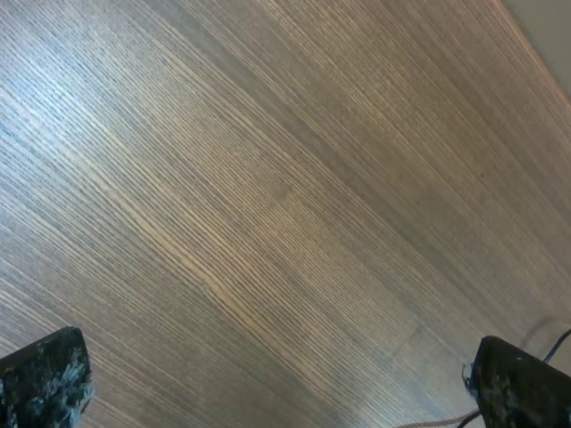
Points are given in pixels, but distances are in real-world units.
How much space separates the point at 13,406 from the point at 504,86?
0.43 m

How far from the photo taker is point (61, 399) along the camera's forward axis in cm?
8.6

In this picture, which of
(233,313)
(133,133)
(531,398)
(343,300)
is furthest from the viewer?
(343,300)

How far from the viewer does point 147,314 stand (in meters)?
0.28

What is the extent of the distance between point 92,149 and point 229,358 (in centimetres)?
17.4

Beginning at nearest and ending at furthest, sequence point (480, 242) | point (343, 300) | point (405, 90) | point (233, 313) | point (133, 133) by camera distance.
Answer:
point (133, 133), point (233, 313), point (343, 300), point (405, 90), point (480, 242)

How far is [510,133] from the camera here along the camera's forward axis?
387 mm

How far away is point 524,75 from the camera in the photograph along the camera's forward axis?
1.291ft

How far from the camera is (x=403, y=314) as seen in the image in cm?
34.5

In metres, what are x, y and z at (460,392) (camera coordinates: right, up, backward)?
(0.157, -0.160, -0.363)

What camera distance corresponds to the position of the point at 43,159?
0.26 meters

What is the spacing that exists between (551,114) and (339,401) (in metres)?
0.34

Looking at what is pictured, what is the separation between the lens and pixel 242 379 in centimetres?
29.8

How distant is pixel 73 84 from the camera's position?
0.26 meters

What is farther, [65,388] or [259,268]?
[259,268]

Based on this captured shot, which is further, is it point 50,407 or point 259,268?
point 259,268

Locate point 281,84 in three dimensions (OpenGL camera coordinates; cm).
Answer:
(-0.3, 10.0, -31.2)

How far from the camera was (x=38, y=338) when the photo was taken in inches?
10.07

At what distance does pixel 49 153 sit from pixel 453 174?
0.32m

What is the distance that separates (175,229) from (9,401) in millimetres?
218

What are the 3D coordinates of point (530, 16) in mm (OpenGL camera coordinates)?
(233, 188, -381)

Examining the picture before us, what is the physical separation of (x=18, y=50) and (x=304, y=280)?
0.816 ft

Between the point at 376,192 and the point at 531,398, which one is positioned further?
the point at 376,192
